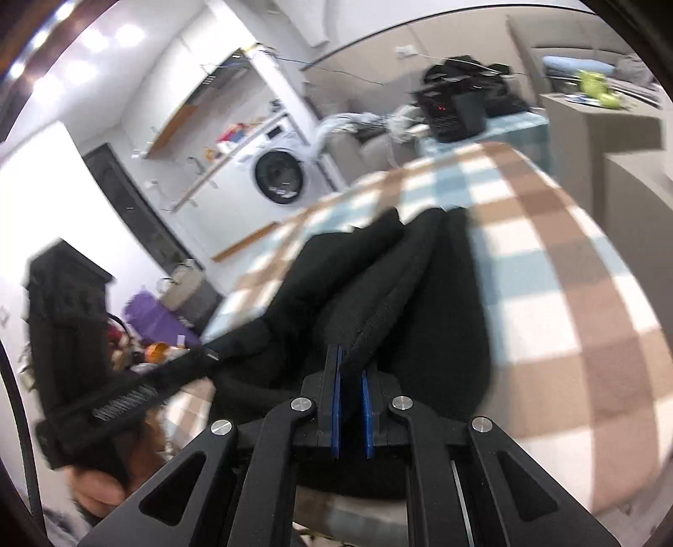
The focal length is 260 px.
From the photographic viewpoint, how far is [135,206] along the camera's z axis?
210.0 centimetres

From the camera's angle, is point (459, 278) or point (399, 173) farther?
point (399, 173)

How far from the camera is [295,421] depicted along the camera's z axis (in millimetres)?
69

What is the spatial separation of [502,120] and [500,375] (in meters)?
1.239

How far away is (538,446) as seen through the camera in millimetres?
111

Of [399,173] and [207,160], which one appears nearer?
[399,173]

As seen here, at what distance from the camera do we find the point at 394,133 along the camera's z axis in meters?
1.378

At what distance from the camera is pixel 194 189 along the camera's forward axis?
89.32 inches

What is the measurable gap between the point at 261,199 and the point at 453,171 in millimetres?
2135

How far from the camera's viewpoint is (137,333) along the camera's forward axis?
1219 millimetres

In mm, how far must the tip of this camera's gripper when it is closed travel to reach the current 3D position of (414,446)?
73

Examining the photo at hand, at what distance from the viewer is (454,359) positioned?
0.592 ft

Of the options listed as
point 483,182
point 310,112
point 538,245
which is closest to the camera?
point 538,245

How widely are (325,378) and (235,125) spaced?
3019 mm

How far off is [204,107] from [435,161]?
298.5 centimetres

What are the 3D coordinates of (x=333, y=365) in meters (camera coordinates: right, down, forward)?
(-0.005, 0.032, 0.104)

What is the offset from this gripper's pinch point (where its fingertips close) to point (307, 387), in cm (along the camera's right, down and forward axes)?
(-1.6, 0.0, -3.9)

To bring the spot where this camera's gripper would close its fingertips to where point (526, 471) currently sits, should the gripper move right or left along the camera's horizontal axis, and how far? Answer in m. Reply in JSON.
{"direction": "right", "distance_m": 0.047}

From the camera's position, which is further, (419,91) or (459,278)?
(419,91)

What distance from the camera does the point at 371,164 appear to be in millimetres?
1595

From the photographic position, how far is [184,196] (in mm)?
2351

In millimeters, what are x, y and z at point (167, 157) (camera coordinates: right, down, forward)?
(-2326, -1710, 2409)

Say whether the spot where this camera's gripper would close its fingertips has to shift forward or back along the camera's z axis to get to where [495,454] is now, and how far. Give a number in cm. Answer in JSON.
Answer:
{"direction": "back", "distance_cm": 7.9}

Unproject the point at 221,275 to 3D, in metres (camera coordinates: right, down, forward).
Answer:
(-1.357, -0.142, 2.550)

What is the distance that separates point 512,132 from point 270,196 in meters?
1.896

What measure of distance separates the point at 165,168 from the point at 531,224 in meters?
3.607

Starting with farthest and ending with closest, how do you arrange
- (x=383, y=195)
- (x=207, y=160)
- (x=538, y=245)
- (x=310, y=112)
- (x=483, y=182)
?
1. (x=207, y=160)
2. (x=310, y=112)
3. (x=383, y=195)
4. (x=483, y=182)
5. (x=538, y=245)
